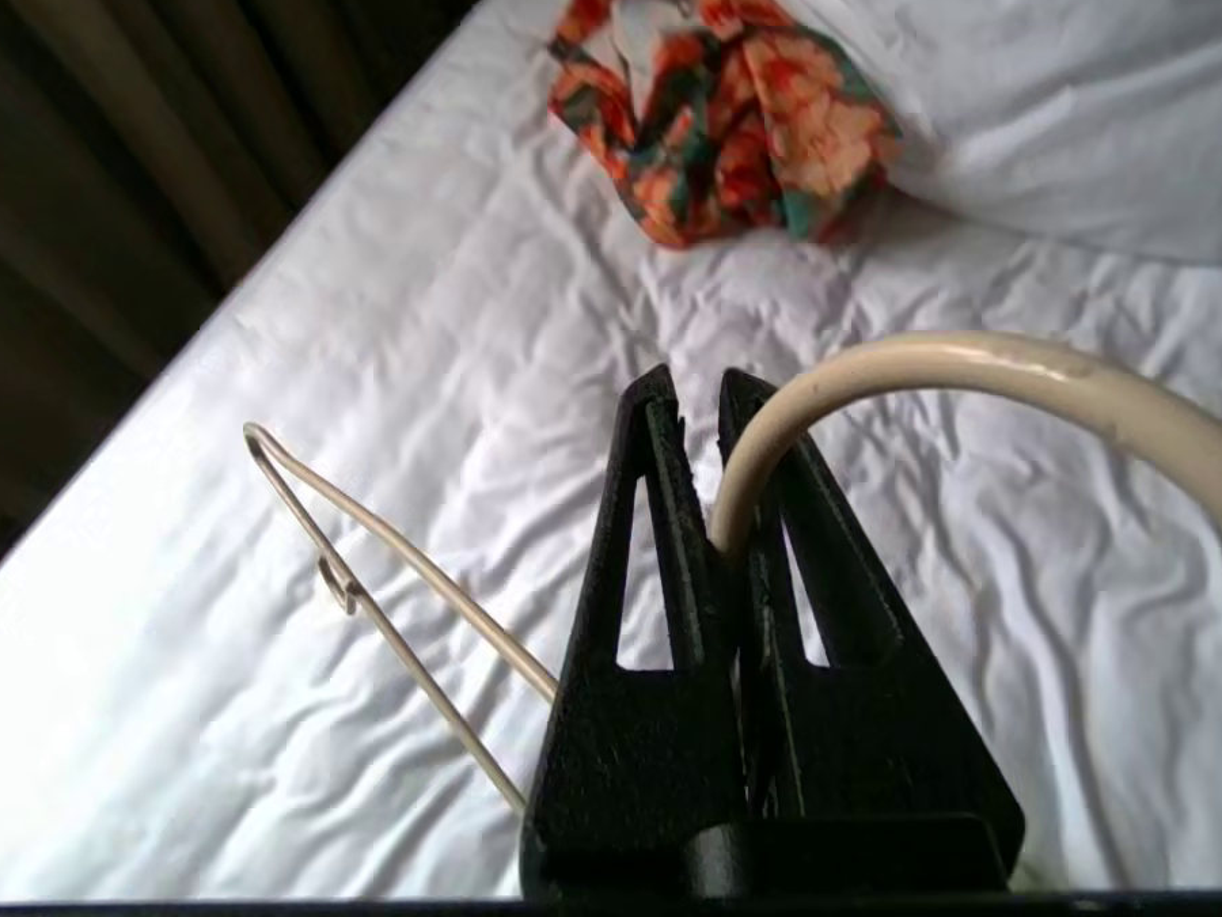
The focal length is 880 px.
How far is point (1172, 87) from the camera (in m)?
0.653
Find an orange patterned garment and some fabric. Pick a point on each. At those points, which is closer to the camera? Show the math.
Orange patterned garment: at (733, 124), depth ≈ 76.8 cm
Fabric: at (160, 735), depth ≈ 65.2 cm
Comparison: 65.2 < 76.8
Closer: fabric
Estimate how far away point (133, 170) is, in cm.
152.1
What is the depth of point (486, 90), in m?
0.982
